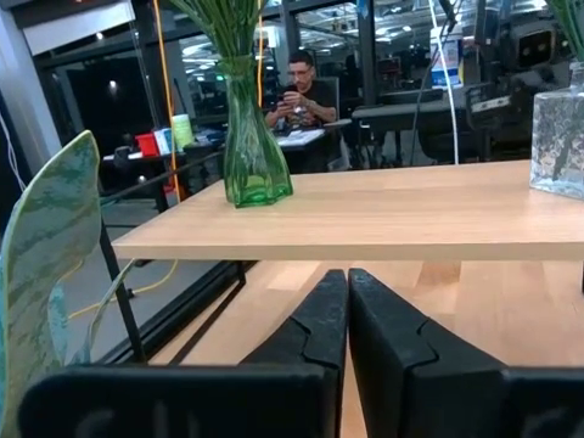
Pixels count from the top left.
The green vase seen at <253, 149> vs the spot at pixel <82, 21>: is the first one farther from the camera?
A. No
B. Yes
A
